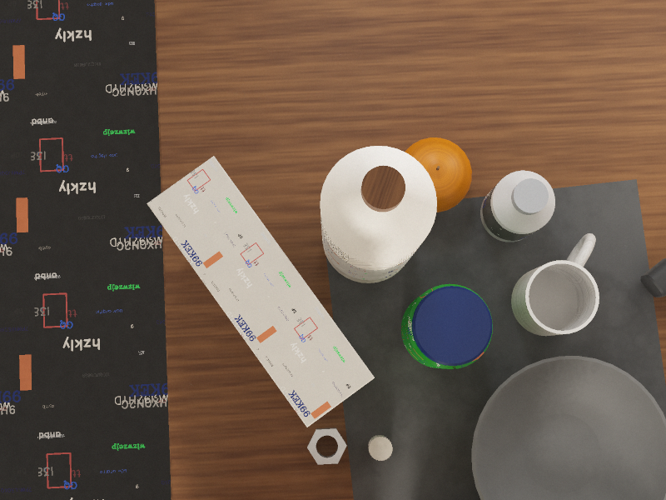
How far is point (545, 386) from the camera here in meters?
1.038

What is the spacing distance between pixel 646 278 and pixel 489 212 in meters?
0.164

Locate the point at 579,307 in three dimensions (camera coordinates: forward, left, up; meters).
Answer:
(1.049, -0.232, -0.054)

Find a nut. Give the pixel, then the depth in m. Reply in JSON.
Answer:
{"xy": [326, 458], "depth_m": 1.030}

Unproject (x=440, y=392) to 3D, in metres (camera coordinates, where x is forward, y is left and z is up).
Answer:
(1.053, -0.102, -0.134)

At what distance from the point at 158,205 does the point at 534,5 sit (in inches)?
19.13

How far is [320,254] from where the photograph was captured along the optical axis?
41.96 inches

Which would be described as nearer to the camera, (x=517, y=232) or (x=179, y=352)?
(x=517, y=232)

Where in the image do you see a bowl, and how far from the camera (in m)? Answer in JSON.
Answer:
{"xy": [570, 435], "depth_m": 1.045}

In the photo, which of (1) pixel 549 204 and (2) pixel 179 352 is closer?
(1) pixel 549 204

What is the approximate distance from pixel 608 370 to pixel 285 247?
0.321 meters

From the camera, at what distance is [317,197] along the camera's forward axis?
3.515 ft

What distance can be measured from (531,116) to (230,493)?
0.462 metres

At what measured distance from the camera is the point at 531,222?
0.977m

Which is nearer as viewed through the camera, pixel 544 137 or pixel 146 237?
pixel 544 137

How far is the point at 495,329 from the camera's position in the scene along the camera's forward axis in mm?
1059

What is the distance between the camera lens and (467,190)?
1.032 m

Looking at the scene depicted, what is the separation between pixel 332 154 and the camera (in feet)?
3.528

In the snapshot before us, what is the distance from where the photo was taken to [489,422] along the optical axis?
102.1 cm
